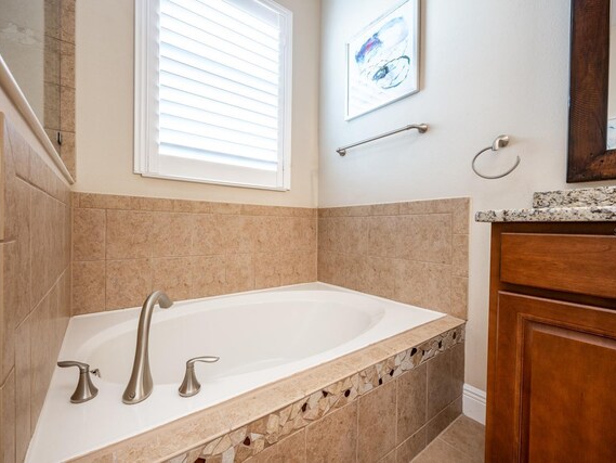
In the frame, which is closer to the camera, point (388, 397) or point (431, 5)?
point (388, 397)

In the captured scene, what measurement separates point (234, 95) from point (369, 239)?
119cm

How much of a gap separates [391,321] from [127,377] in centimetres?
107

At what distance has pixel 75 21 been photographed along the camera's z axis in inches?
47.5

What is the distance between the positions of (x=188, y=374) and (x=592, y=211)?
990 millimetres

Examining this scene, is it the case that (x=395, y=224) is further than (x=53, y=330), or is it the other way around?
(x=395, y=224)

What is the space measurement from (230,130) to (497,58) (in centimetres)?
135

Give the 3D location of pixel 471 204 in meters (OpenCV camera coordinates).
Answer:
(0.74, -0.12, 1.23)

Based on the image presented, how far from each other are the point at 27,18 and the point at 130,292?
1.12 m

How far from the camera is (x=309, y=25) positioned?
1.97 meters

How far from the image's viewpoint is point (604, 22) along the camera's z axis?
34.1 inches

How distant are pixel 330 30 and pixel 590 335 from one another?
2.18 meters

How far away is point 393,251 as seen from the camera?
60.8 inches

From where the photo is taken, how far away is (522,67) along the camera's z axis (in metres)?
1.07

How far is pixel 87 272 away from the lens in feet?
4.09

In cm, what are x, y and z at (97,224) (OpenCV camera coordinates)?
(-97, -3, 127)

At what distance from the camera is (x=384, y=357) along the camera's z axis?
87cm

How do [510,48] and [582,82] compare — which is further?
[510,48]

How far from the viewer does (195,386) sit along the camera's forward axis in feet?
2.18

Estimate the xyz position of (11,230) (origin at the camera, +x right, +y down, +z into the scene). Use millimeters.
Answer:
(-442, -2, 406)

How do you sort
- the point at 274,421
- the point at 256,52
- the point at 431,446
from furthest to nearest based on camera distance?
the point at 256,52 > the point at 431,446 > the point at 274,421

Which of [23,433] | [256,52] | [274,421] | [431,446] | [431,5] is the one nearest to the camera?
[23,433]

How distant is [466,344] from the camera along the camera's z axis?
125 cm
